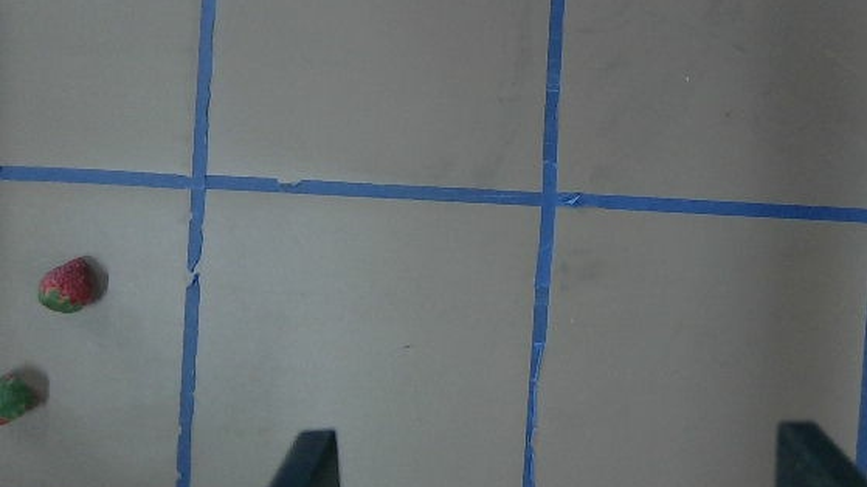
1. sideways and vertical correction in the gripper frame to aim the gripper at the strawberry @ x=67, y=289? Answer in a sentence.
Aligning the claw with the strawberry @ x=67, y=289 in gripper coordinates takes 29.9 cm left and 4.4 cm down.
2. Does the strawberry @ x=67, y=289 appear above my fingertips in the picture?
Yes.
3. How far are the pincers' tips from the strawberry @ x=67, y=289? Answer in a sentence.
The distance from the fingertips to the strawberry @ x=67, y=289 is 43.0 cm.
